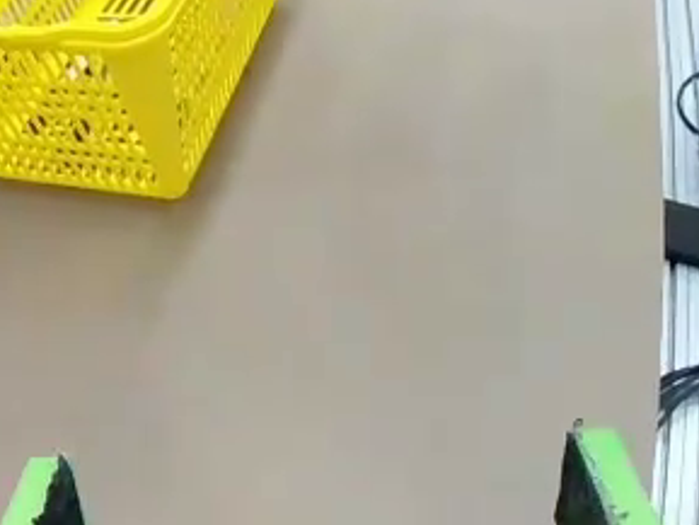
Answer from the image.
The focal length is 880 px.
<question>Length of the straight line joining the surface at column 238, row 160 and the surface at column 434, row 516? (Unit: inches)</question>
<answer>12.6</answer>
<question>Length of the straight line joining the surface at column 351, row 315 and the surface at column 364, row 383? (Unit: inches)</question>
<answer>2.1</answer>
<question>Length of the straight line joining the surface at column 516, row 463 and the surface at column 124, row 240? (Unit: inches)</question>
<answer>12.6</answer>
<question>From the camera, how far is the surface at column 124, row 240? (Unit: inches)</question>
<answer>24.7</answer>
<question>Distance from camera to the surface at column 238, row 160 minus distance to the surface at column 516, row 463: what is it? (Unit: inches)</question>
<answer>6.6</answer>
